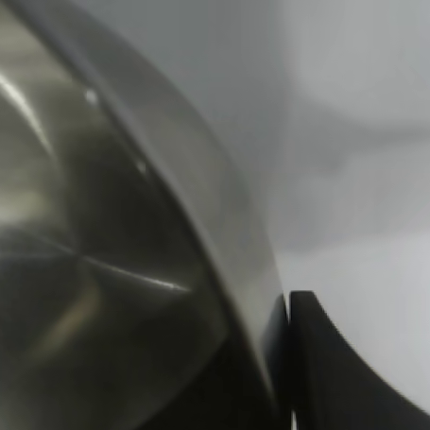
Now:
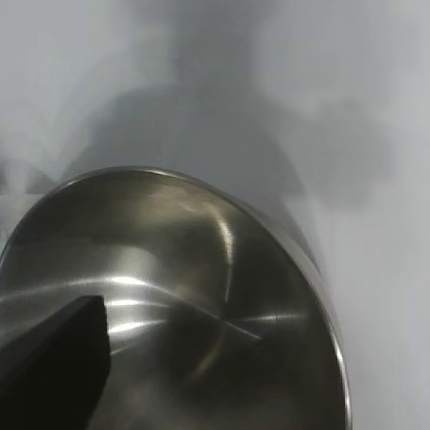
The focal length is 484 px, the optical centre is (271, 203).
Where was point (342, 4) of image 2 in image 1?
out of view
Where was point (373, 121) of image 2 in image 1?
out of view
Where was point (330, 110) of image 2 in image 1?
out of view
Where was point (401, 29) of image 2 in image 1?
out of view
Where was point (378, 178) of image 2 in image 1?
out of view
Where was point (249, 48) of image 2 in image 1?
out of view
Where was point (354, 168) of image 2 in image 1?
[406, 3]
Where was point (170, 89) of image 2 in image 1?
out of view
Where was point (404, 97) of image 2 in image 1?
out of view
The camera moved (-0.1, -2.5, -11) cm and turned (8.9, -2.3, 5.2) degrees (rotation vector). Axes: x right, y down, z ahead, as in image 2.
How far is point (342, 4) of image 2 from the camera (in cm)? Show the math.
Match in image 1: out of view, so can't triangulate
Depth ≈ 27.9 cm
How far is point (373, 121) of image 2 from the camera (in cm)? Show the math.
Match in image 1: out of view, so can't triangulate
Depth ≈ 27.5 cm
